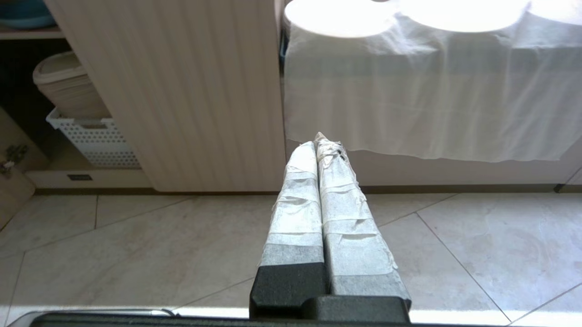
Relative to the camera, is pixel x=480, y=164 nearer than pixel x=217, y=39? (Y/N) N
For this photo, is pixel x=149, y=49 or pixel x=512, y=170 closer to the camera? pixel x=149, y=49
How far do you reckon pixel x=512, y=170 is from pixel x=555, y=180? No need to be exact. 177 mm
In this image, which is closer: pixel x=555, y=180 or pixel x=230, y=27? pixel x=230, y=27
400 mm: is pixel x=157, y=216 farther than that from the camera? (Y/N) Y
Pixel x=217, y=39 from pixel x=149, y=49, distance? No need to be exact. 141 mm
